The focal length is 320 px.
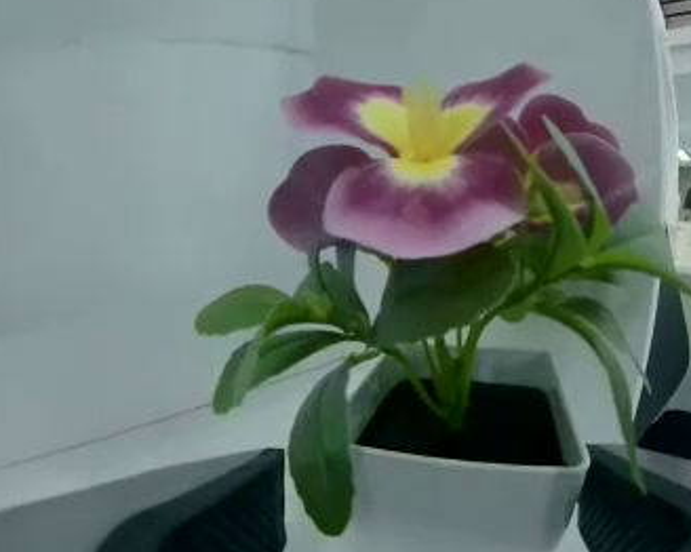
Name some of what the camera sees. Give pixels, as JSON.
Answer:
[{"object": "small white square pot", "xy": [470, 485]}]

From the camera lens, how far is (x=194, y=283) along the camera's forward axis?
0.257 meters

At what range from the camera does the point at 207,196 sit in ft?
0.831

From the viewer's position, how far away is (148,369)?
0.803ft

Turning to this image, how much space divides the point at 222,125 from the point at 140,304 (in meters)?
0.151

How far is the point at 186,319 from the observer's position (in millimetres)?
257

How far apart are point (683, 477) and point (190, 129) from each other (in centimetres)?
31.8

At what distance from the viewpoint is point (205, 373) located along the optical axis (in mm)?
268

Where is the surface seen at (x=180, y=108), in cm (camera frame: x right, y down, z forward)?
(-13.2, -12.8, 23.3)

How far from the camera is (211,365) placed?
0.270 m

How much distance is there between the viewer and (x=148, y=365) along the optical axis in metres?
0.244

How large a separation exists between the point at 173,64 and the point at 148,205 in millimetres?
111

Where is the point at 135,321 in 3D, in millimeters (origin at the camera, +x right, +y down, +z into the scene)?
(-164, 32, 238)

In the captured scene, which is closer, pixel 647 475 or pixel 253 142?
pixel 647 475

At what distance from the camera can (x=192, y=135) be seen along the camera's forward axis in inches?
9.48

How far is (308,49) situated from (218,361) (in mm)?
286

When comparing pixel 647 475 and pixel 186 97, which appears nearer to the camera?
pixel 647 475

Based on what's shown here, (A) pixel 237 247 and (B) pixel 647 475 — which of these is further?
(A) pixel 237 247
